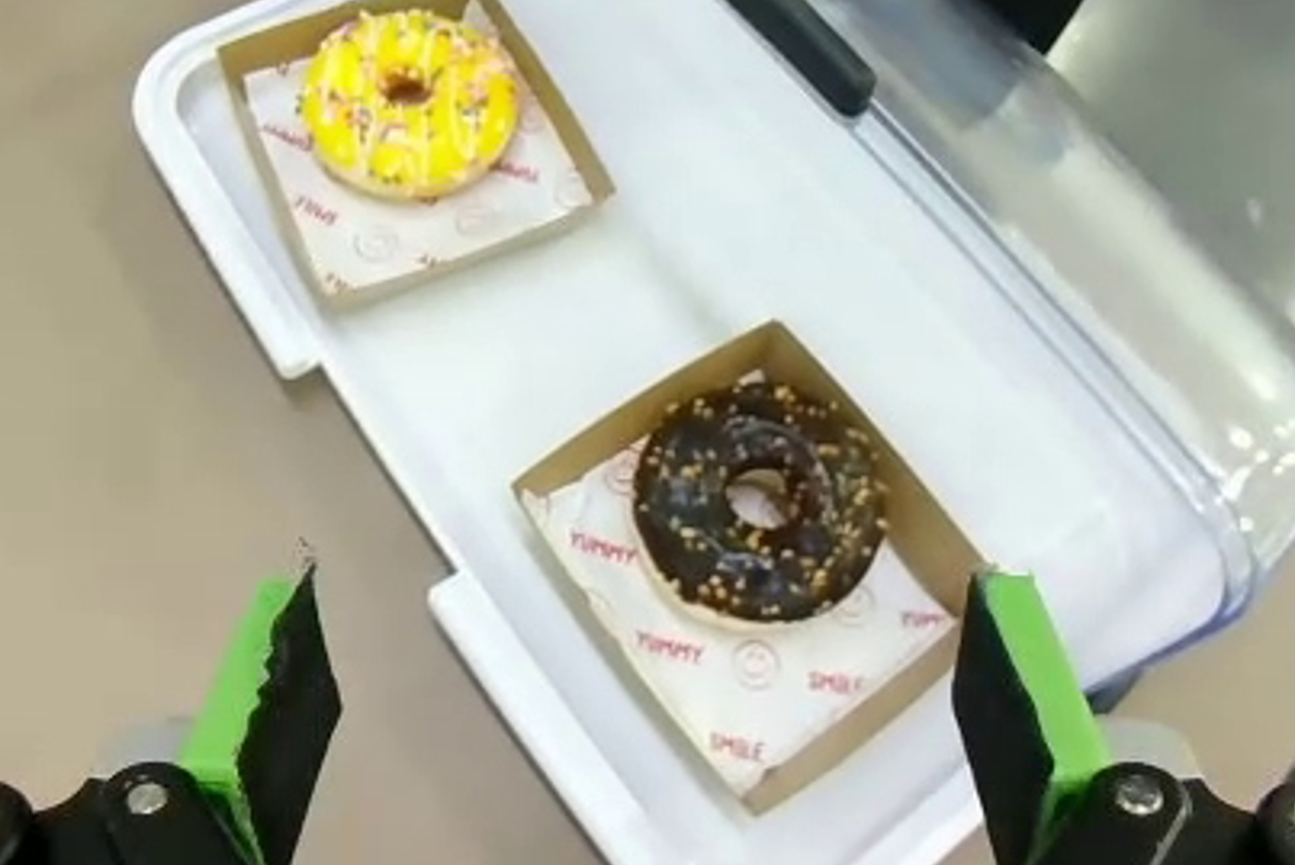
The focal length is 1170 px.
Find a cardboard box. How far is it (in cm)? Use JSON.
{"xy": [933, 551], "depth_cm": 42.1}
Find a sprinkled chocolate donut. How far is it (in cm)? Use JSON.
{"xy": [740, 573], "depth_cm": 39.4}
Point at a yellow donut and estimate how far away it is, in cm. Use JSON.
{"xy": [406, 91], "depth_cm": 50.9}
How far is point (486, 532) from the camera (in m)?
0.418
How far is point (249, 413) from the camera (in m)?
0.440
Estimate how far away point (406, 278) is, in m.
0.461
